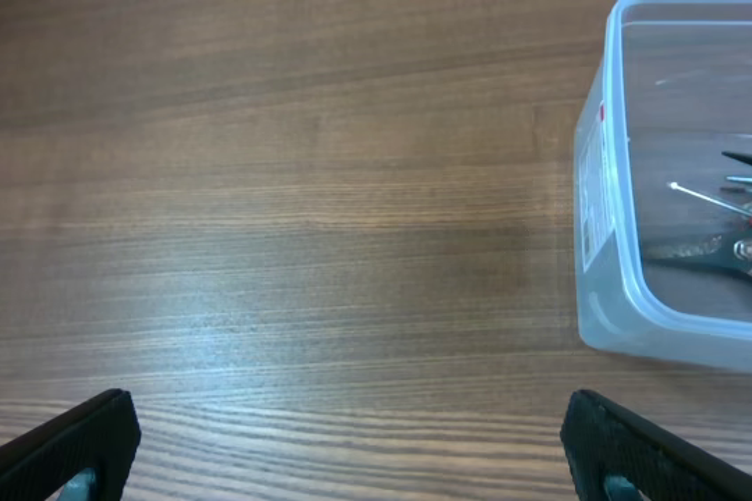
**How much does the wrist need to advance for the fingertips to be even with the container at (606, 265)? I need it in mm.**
about 120 millimetres

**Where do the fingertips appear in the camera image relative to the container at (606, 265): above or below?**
below

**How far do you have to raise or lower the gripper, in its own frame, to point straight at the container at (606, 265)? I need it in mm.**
down: 28 millimetres

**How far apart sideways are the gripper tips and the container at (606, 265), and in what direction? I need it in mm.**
right: 121 millimetres

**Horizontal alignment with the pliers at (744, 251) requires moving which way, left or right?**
right

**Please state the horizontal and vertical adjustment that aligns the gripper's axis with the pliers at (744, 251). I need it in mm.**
right: 238 millimetres and down: 47 millimetres

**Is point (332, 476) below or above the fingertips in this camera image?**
below

